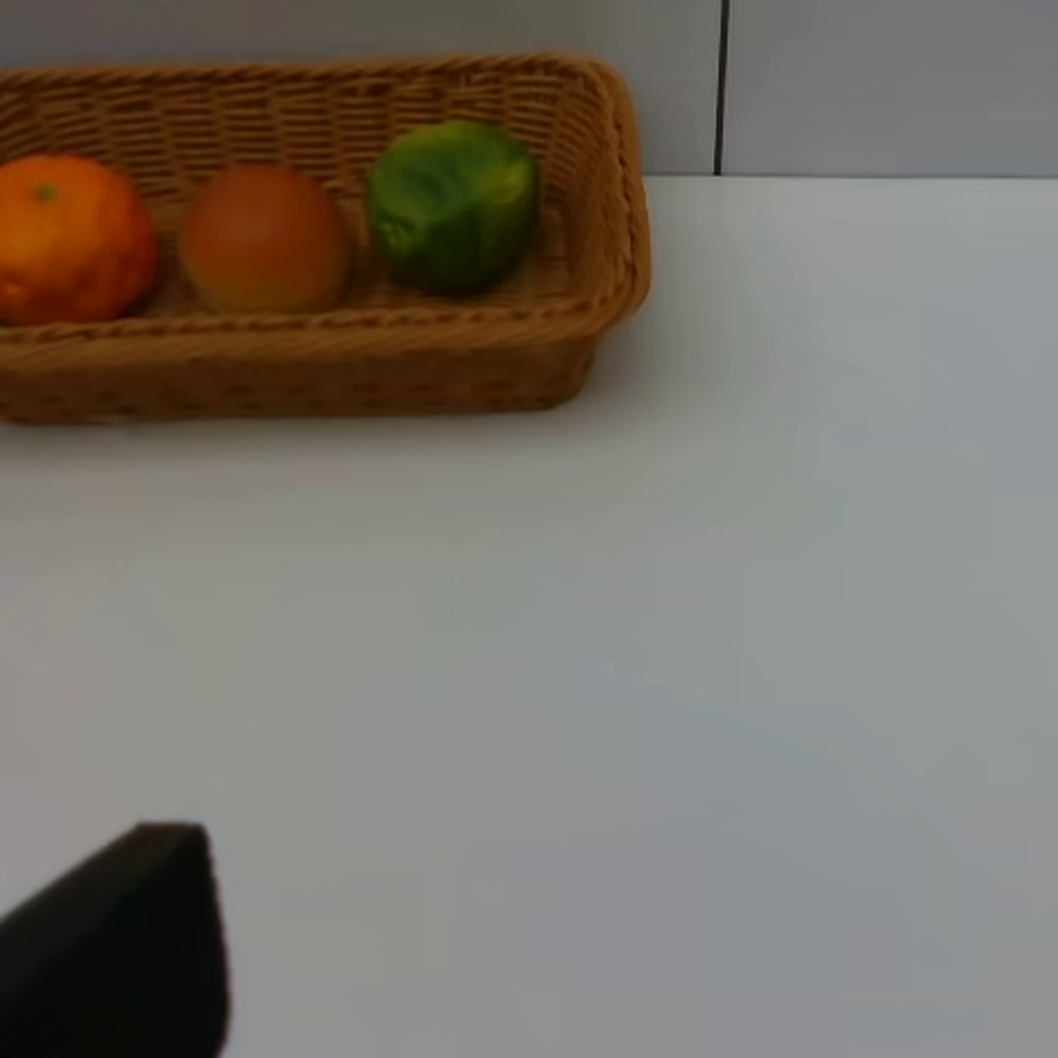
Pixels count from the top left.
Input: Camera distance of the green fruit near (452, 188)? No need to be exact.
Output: 20in
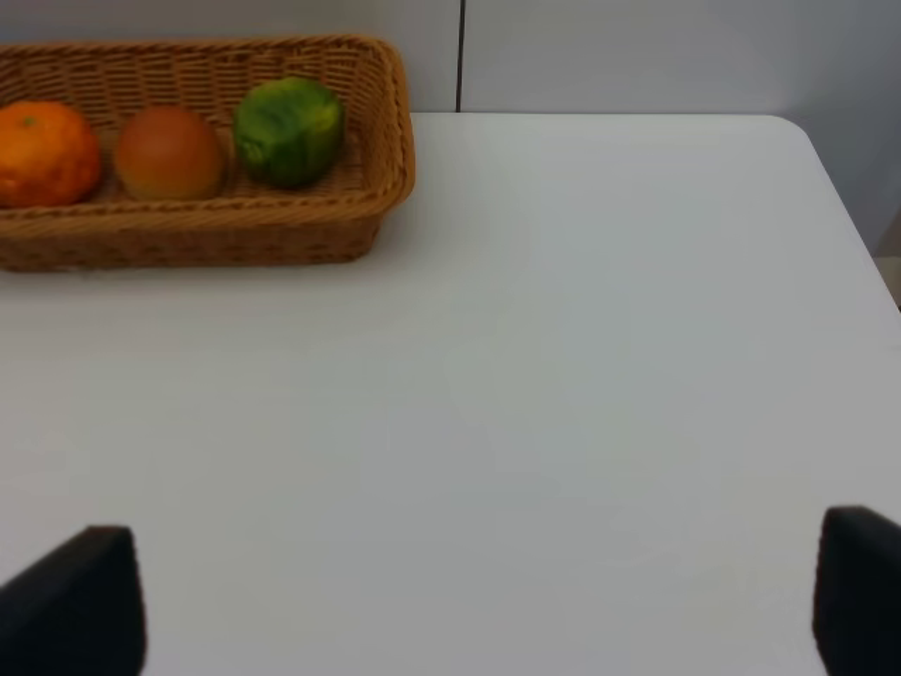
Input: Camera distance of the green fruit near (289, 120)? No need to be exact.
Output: 20in
